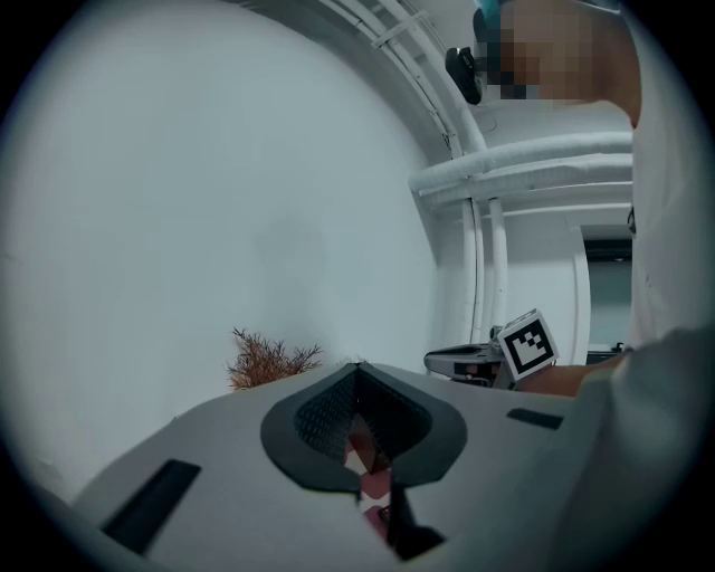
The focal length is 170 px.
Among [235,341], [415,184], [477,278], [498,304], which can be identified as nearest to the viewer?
[235,341]

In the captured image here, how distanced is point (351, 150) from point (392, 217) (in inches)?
15.86

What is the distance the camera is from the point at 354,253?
26.86 inches

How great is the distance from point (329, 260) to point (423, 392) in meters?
0.556

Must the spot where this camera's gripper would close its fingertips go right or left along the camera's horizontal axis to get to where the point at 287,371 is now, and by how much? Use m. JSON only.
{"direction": "left", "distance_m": 0.188}

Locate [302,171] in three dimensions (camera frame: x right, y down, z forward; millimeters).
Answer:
(-187, -391, 513)

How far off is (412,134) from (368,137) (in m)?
0.824

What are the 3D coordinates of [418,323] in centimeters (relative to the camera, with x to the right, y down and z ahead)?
(41.6, 26.9, 107.5)

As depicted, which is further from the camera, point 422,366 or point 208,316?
point 422,366

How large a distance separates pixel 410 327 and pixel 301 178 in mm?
963

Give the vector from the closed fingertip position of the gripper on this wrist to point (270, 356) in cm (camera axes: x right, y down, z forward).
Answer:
(-23.9, 14.7, 30.1)

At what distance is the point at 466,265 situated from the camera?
99.4cm

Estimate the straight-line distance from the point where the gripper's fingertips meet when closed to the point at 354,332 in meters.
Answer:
0.585

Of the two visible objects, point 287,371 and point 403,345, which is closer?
point 287,371

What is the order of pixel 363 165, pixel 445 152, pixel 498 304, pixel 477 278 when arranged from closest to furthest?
pixel 363 165, pixel 498 304, pixel 477 278, pixel 445 152

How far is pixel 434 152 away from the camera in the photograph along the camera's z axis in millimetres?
1395

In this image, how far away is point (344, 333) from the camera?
2.090ft

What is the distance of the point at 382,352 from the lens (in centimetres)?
80.3

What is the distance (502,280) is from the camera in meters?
0.814

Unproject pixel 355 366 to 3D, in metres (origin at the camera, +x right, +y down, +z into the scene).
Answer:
(0.000, 0.053, 0.100)

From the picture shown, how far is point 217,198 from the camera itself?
34.3 cm

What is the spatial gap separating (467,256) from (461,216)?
1.702ft

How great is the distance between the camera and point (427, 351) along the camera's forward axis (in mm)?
1198

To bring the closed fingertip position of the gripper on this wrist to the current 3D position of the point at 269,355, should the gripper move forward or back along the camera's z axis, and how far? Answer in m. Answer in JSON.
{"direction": "forward", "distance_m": 0.300}

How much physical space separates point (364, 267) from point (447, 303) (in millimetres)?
920

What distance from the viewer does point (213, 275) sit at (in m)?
0.350

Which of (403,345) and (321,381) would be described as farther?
(403,345)
